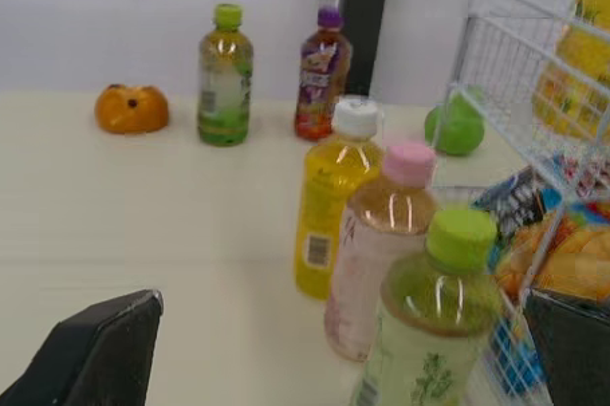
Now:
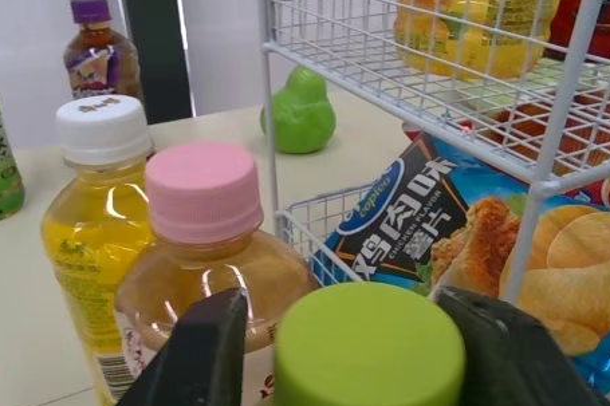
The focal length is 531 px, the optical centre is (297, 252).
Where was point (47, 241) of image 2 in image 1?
[309, 167]
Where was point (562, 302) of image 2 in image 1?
[581, 277]
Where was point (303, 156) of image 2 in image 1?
[453, 156]
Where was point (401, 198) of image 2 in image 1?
[508, 199]
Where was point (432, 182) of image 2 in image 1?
[530, 194]
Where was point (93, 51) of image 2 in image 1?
[322, 46]
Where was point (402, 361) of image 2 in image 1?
[475, 229]
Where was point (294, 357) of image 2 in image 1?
[440, 219]
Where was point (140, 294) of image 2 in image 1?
[363, 200]
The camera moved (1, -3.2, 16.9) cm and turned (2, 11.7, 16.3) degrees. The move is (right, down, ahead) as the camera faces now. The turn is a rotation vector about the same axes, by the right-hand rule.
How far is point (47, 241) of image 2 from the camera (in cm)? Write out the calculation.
In image 1: (309, 167)
Lens distortion: small
Without the rotation = (309, 167) rotated by (-2, -11.7, -16.3) degrees = (179, 200)
Shift in x = 179 − 47 = 132 px
Pixels from centre = 179 − 297 = -118 px
Depth = (focal length × move right − pixels from centre × move ahead) / shift = (531 × 1 − (-118) × 16.9) / 132 = (531 − (-1994.2)) / 132 = 2525.2 / 132 = 19.1 cm
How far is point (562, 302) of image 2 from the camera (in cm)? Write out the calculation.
In image 1: (581, 277)
Lens distortion: small
Without the rotation = (581, 277) rotated by (-2, -11.7, -16.3) degrees = (453, 233)
Shift in x = 453 − 562 = -109 px
Pixels from centre = 453 − 297 = 156 px
Depth = (focal length × move right − pixels from centre × move ahead) / shift = (531 × 1 − 156 × 16.9) / (-109) = (531 − 2636.4) / (-109) = -2105.4 / (-109) = 19.3 cm
